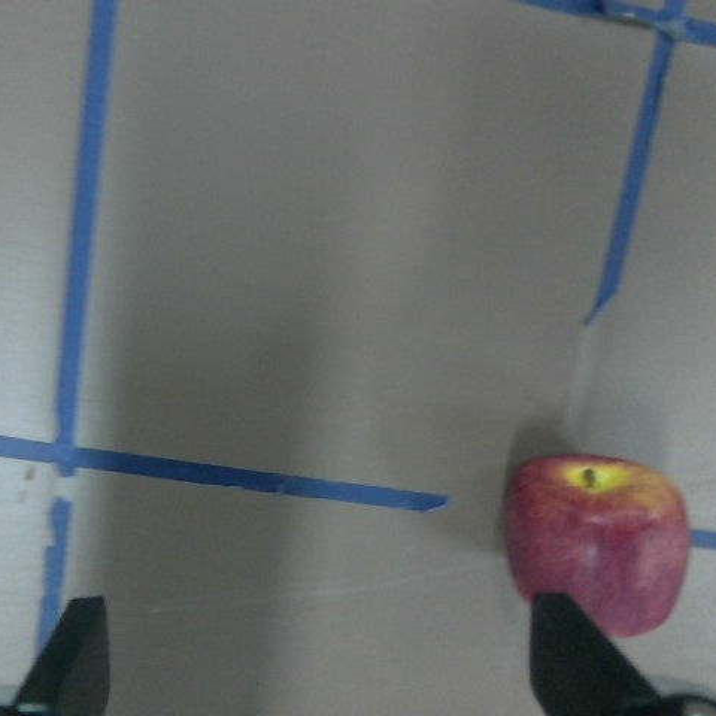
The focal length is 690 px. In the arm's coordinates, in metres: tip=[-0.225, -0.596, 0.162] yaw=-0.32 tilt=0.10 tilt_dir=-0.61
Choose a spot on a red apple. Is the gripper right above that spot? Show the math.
Red apple: pixel (595, 525)
Where the gripper would land: (256, 433)
Gap right in the image ≈ 0.131 m
Gap up in the image ≈ -0.028 m
Image right, in the arm's axes = (cos(yaw), sin(yaw)) = (cos(-0.32), sin(-0.32)) = (0.949, -0.315)
Image up, in the arm's axes = (-sin(yaw), cos(yaw)) = (0.315, 0.949)
Move = gap right × image right + gap up × image up = 0.131 × (0.949, -0.315) + (-0.028) × (0.315, 0.949) = (0.115, -0.068) m
New position = tip + move = (-0.225, -0.596) + (0.115, -0.068) = (-0.110, -0.664) m
Length of the move = √(0.115² + (-0.068)²) = 0.134 m
Lined up (within 0.02 m)? 0.134 ≥ 0.02, so no
